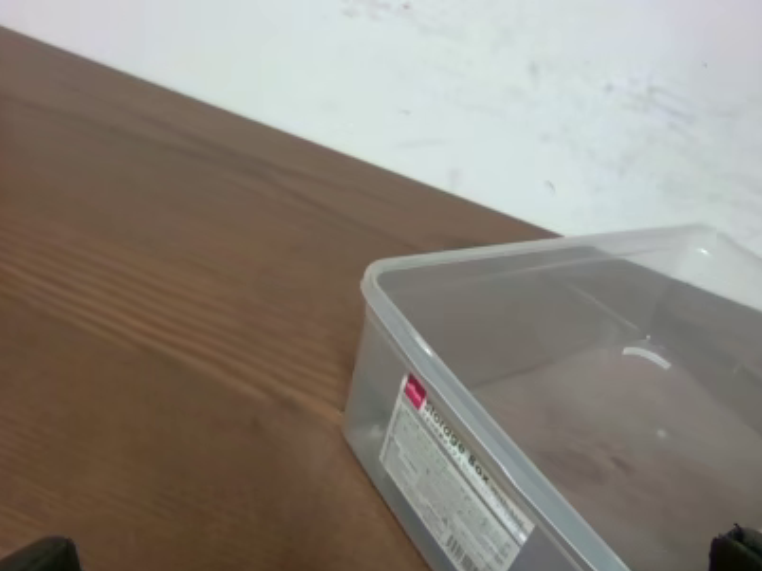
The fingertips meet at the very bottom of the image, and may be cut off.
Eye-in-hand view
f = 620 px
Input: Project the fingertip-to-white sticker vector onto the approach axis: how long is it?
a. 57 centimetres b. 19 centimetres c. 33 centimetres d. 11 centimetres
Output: d.
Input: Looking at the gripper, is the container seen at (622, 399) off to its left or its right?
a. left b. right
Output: b.
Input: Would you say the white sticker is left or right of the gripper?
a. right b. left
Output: a.
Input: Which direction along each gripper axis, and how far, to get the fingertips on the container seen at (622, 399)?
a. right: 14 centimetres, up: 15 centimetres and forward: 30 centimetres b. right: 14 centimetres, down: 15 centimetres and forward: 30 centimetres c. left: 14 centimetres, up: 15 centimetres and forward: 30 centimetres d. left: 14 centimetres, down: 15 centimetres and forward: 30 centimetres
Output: b.
